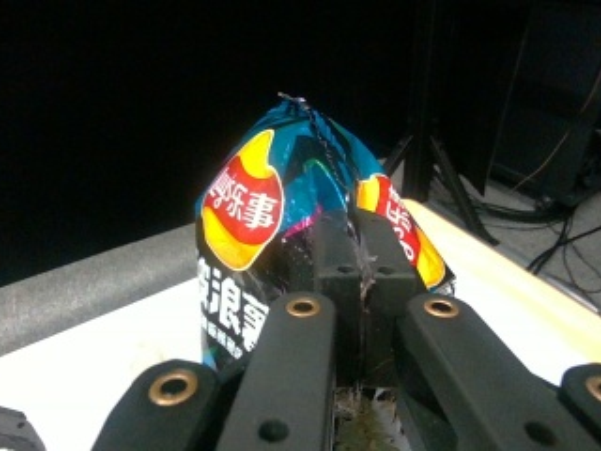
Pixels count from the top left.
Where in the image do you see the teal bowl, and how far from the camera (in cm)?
Can't see any teal bowl
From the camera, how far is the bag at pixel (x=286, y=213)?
About 12.5 cm
